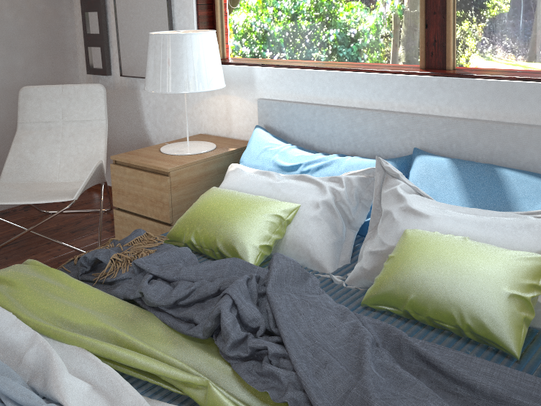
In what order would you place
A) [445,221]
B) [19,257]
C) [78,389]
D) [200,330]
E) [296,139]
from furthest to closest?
[19,257] → [296,139] → [445,221] → [200,330] → [78,389]

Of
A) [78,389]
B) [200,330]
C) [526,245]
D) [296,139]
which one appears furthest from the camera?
[296,139]

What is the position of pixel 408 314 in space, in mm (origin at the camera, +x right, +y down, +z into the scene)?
(397, 313, 1902)

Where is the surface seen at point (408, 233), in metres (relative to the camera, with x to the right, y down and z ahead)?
(0.44, 0.09, 2.03)

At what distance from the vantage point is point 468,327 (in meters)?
1.76

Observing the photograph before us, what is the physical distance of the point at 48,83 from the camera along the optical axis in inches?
159

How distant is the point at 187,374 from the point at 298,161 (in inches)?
53.5

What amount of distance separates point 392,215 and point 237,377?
0.83m

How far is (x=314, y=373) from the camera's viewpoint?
1.46 meters

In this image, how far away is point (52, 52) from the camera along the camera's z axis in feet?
13.1

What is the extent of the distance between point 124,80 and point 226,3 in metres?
0.93

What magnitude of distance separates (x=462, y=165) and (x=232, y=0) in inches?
64.2

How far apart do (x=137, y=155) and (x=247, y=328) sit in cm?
162

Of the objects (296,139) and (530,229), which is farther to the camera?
(296,139)

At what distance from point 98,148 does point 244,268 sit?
1839mm

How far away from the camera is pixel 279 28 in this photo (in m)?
3.15

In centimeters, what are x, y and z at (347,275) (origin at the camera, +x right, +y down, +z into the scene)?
(26, 24, 222)

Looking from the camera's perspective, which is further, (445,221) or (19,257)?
(19,257)

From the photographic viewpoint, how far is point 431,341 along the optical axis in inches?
71.5

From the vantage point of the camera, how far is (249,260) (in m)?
2.24

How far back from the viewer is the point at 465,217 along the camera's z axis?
2.02 meters

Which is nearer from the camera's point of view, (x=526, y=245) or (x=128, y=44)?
(x=526, y=245)

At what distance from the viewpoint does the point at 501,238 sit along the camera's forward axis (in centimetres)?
191
